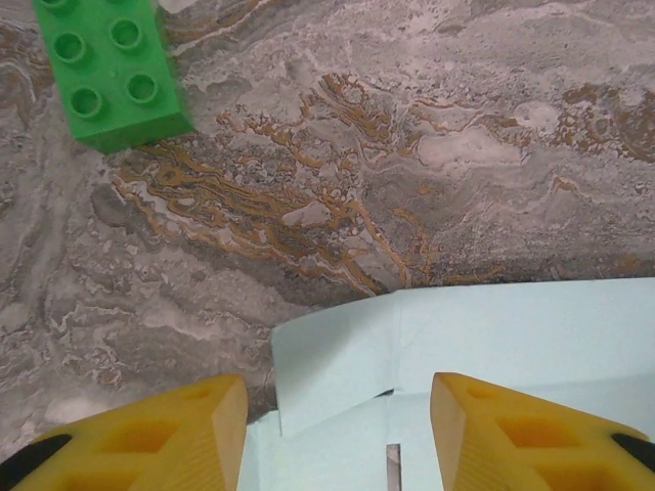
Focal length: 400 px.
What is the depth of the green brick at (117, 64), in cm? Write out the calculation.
Physical size ≈ 3.2 cm
Opposite edges: (57, 81), (167, 51)
Apparent size = √((167 − 57)² + (81 − 51)²) = 114 px
Distance from the camera = focal length × physical size / apparent size = 400 × 3.2 / 114 = 11.2 cm
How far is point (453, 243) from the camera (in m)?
0.146
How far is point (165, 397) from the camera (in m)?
0.078
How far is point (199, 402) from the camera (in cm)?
7.5
